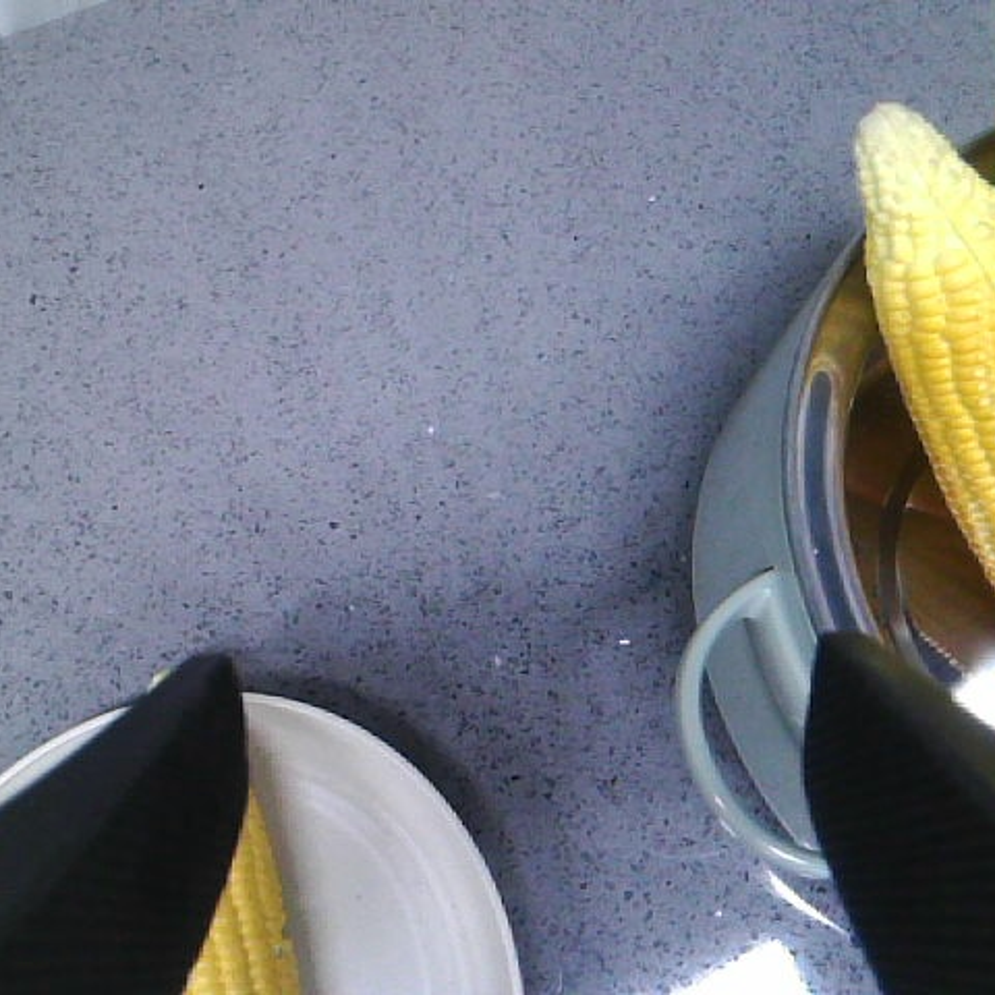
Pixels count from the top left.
the white plate distance from fingertips: 25 cm
